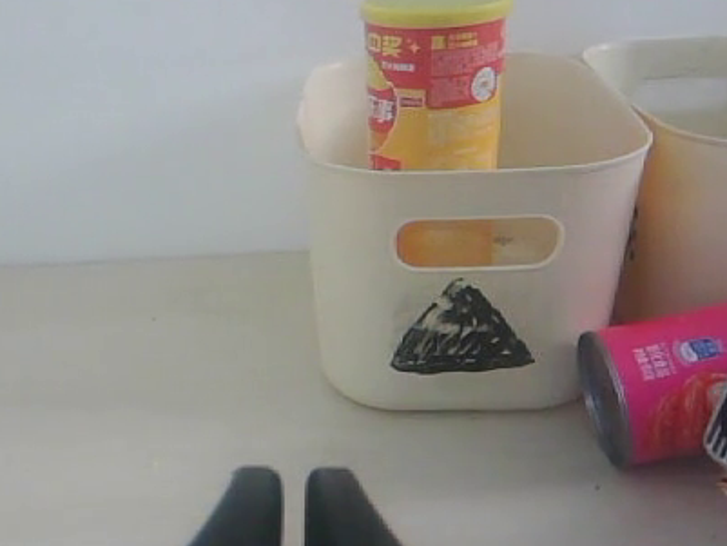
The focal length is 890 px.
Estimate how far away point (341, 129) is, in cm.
61.7
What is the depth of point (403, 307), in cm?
44.9
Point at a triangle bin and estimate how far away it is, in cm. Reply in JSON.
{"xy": [474, 200], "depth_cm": 41.3}
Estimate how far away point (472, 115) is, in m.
0.41
